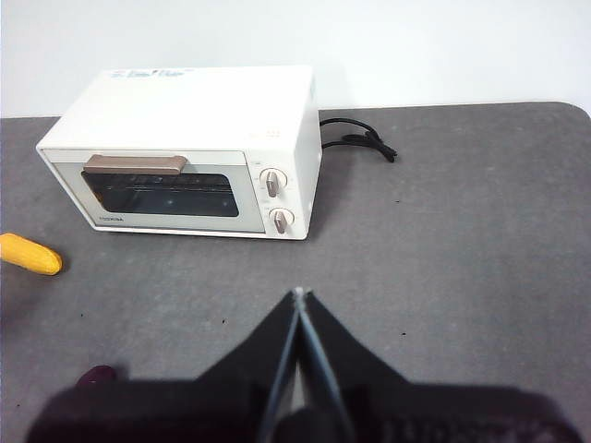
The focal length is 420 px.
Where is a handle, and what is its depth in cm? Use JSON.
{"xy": [99, 163], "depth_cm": 54.6}
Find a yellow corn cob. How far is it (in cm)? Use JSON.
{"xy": [19, 251], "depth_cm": 64.7}
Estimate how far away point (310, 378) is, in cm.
10.5
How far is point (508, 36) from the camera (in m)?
0.77
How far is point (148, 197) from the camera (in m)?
0.66
